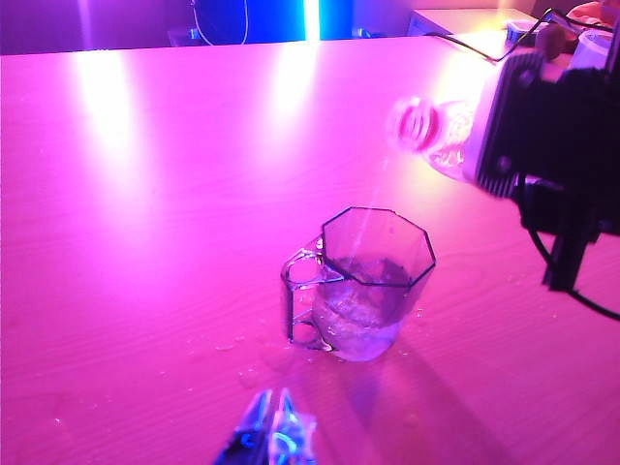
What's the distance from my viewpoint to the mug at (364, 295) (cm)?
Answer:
28.4
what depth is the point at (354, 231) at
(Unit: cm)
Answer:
33.5
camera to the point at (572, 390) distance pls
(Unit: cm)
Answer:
35.5
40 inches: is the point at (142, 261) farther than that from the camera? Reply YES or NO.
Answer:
NO
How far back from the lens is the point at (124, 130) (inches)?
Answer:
22.1
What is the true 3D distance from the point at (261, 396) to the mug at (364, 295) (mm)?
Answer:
112
